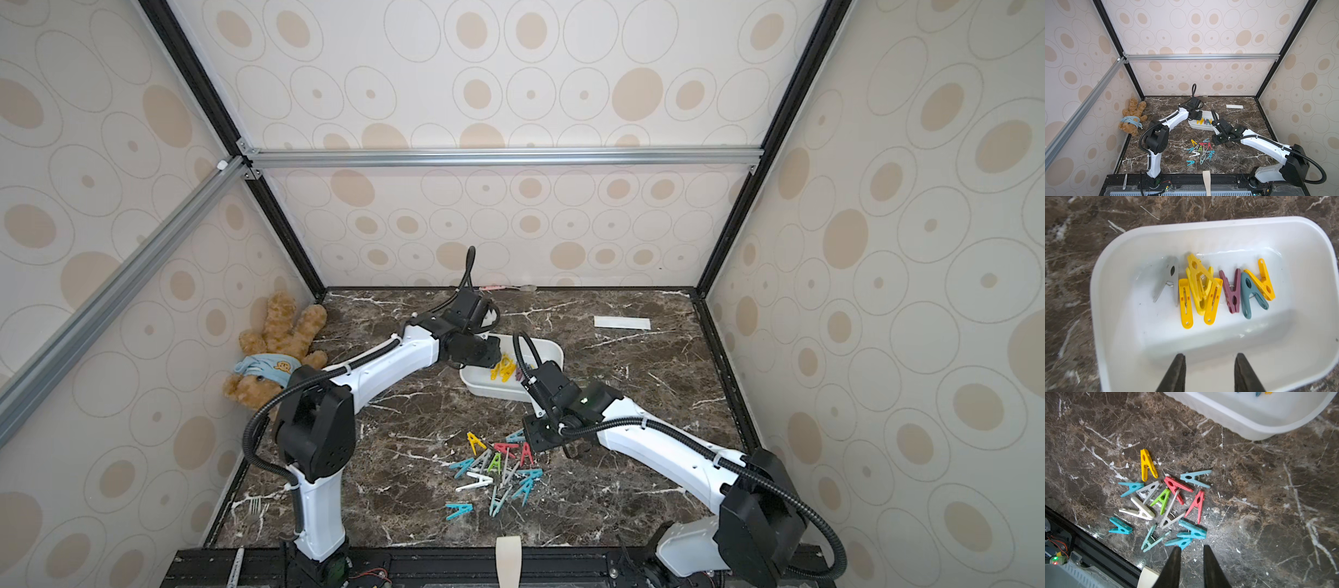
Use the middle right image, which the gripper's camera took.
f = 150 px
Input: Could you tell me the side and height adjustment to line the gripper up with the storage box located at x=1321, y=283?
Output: Right by 13.7 centimetres, up by 0.1 centimetres
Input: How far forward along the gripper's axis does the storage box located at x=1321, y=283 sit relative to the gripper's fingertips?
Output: 9.6 centimetres
